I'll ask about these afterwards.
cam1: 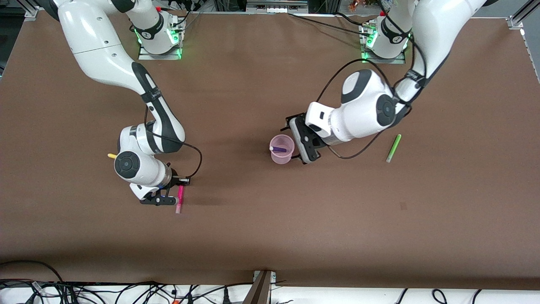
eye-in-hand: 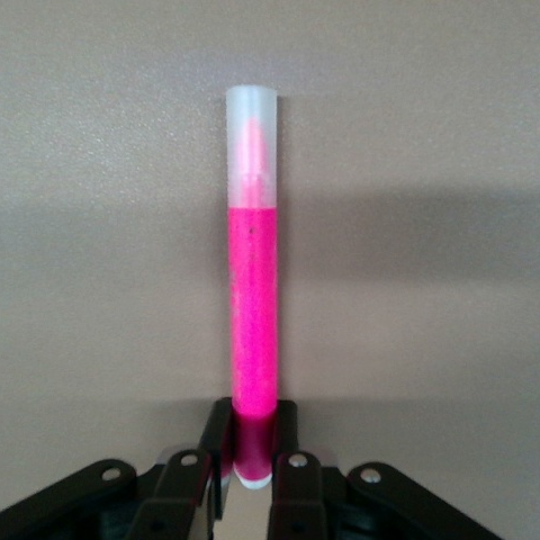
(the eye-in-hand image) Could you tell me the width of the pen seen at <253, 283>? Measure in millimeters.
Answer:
15
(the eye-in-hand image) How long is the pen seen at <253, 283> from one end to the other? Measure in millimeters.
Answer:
131
